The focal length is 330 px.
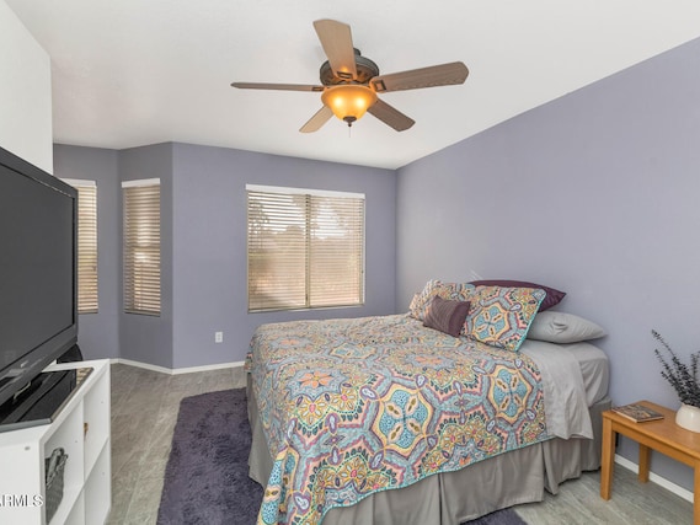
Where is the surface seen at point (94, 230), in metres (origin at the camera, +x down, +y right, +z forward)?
(-0.36, -2.90, 3.77)

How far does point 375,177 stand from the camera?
14.9 feet

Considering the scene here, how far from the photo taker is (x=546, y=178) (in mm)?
2607

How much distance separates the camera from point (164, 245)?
143 inches

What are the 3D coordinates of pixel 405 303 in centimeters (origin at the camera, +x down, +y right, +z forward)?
(54, 74, 449)

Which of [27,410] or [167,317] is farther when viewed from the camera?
[167,317]

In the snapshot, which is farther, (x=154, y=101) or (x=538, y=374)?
(x=154, y=101)

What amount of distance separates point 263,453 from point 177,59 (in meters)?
2.36

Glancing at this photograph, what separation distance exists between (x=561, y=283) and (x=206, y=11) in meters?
2.80

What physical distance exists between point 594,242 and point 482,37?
59.5 inches

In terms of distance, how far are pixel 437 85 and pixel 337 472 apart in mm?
1873

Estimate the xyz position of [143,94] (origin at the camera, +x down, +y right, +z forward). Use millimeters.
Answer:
(-1259, -1546, 2487)

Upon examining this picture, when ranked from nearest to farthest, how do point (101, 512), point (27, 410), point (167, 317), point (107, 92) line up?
point (27, 410) < point (101, 512) < point (107, 92) < point (167, 317)

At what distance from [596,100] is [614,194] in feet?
2.18

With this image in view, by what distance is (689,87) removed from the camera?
6.07 ft

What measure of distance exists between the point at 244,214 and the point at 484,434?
10.6 feet

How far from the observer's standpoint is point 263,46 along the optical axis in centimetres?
189

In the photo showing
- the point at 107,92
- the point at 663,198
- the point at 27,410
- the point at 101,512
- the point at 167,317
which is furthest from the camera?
the point at 167,317

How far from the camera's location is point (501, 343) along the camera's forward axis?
2.10 metres

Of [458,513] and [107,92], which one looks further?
[107,92]

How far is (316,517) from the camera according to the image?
1.29m

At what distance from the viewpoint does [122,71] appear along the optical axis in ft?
7.16

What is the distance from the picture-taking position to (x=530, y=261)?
2739 mm
